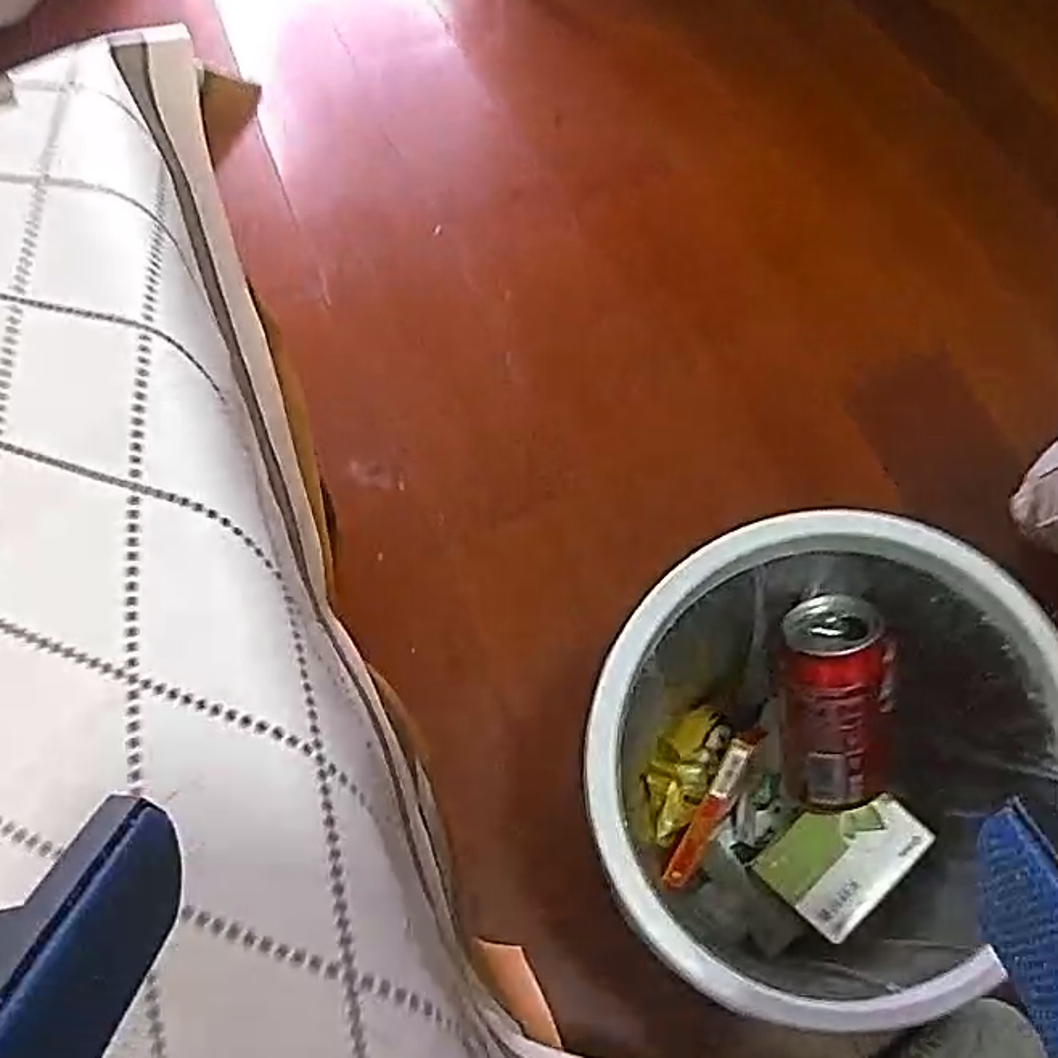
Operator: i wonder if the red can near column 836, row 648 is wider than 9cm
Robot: no
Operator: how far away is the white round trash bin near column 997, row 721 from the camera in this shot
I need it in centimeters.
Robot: 48.9cm
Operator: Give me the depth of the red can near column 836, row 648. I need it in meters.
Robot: 0.493m
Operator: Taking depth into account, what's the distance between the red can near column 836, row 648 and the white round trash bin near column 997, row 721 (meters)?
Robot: 0.101m
